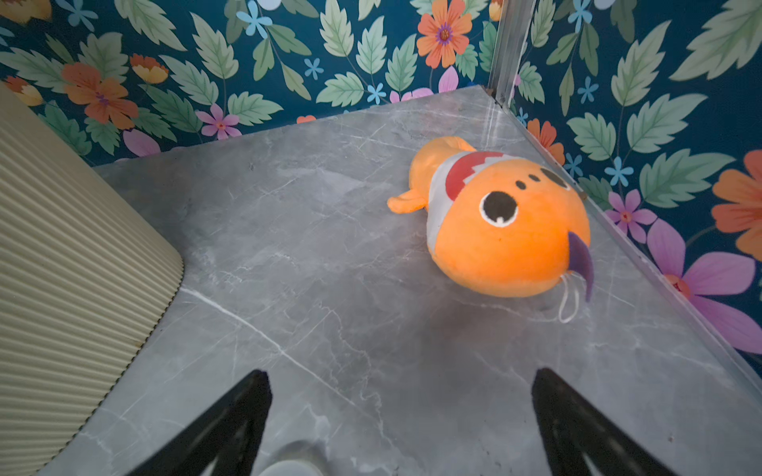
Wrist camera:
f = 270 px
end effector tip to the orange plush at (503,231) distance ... 11.5 cm
